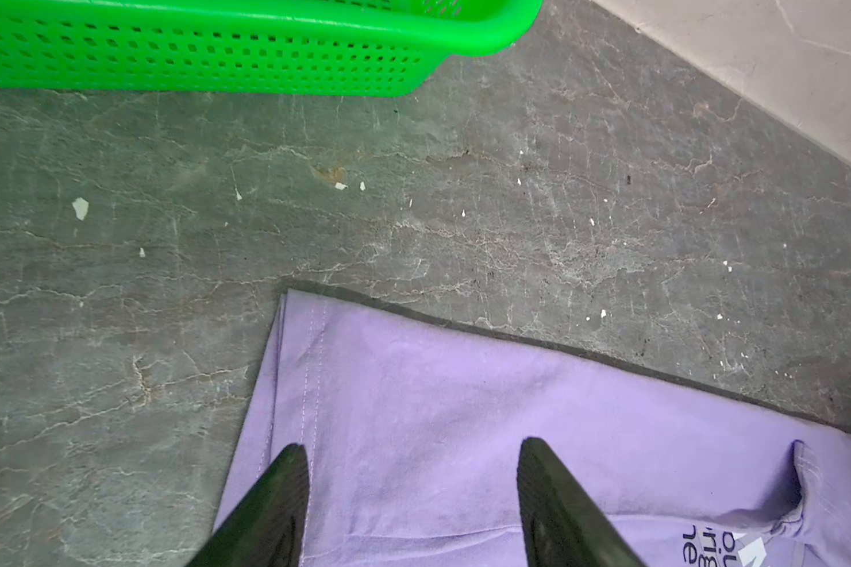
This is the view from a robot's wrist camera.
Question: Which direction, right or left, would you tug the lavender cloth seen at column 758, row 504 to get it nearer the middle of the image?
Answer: left

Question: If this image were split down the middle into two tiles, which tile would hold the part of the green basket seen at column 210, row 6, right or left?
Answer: left

